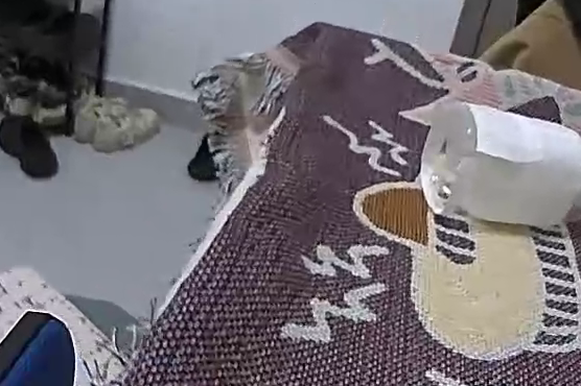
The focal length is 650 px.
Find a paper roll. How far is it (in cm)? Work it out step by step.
Pixel: (491, 163)
Edges: (497, 221), (515, 115)
Size in the image = √((515 − 497)² + (221 − 115)²) = 108 px
Actual size ≈ 6.7 cm
Distance from the camera = focal length × actual size ÷ size in the image = 650 × 6.7 ÷ 108 = 40.3 cm
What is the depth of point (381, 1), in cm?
183.0
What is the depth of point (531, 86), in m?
0.57
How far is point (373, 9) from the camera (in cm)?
184.1
